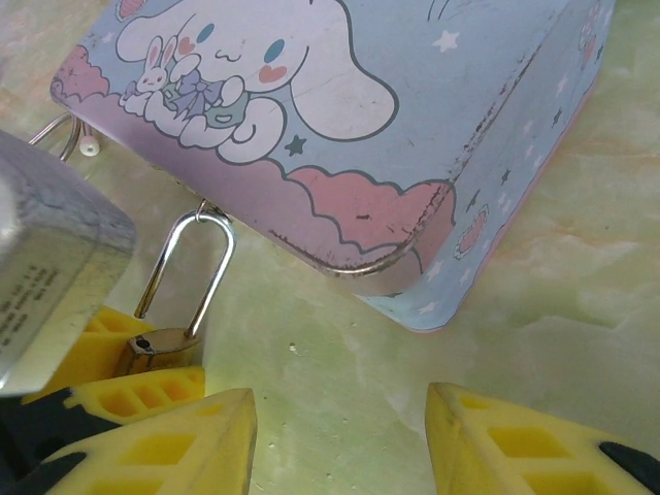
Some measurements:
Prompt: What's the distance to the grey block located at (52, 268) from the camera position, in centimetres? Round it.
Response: 7 centimetres.

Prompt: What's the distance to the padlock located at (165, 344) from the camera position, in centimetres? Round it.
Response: 16 centimetres.

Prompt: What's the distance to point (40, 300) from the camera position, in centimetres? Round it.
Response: 7 centimetres.

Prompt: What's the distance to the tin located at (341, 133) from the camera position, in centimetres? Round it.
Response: 9 centimetres.

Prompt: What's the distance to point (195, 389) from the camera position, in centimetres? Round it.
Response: 15 centimetres.

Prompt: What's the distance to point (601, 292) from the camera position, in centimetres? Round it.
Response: 13 centimetres.

